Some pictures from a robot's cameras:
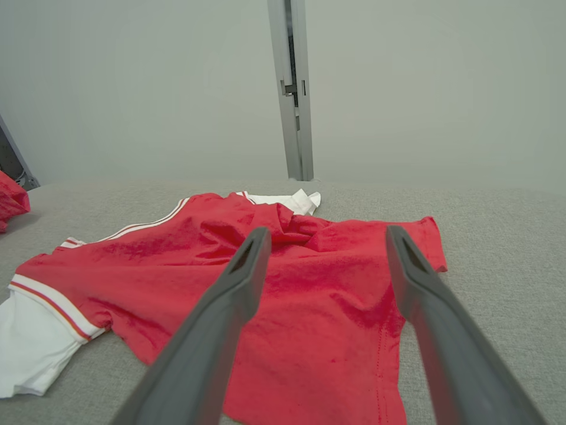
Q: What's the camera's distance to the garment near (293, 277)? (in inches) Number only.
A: 10.0
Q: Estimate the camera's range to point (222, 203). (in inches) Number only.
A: 15.7
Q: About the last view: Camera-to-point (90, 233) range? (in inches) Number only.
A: 16.9
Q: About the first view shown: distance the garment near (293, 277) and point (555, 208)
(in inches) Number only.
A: 16.2
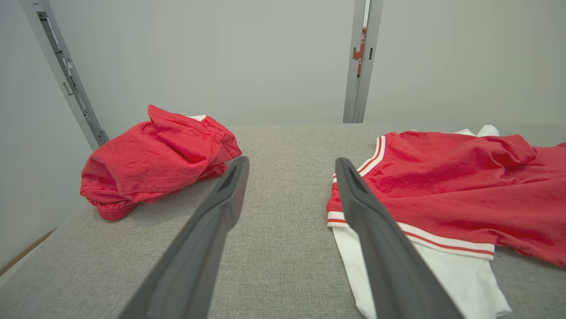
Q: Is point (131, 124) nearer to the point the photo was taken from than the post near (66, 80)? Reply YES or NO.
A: NO.
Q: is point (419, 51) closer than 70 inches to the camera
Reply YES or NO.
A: YES.
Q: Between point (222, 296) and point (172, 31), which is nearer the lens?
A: point (222, 296)
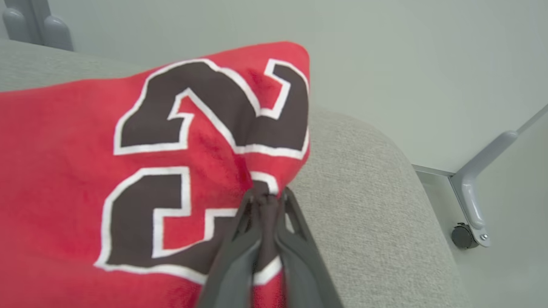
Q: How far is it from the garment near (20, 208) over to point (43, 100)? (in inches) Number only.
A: 3.1
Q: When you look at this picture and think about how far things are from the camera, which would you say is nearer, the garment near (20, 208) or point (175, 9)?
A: garment near (20, 208)
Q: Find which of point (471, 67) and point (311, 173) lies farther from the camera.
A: point (471, 67)
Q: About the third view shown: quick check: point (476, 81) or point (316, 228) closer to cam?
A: point (316, 228)
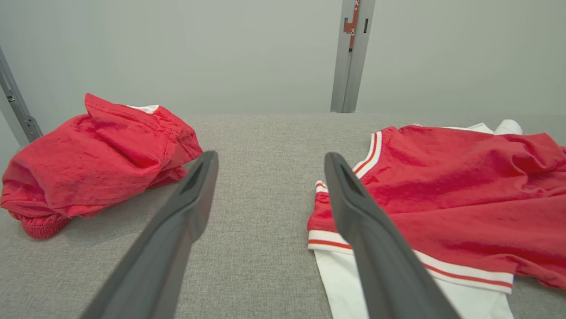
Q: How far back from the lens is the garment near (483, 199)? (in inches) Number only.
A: 10.9
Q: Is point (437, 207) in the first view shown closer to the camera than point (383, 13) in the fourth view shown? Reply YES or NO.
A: YES.
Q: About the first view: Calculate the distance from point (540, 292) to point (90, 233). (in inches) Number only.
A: 21.4
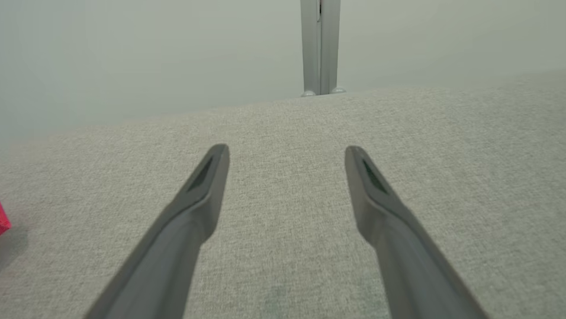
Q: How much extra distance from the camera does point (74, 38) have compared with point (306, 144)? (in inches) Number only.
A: 10.7
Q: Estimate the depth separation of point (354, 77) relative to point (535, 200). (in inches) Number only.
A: 18.4
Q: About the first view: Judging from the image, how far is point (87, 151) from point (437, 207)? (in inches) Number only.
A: 42.3
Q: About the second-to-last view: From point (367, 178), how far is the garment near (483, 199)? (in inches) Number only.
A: 4.3
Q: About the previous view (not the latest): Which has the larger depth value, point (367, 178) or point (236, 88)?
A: point (236, 88)
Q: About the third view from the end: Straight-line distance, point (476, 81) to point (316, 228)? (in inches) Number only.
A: 23.5
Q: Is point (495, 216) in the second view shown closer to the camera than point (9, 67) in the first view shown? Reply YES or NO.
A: YES.
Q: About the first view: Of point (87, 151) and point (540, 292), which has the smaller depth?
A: point (540, 292)
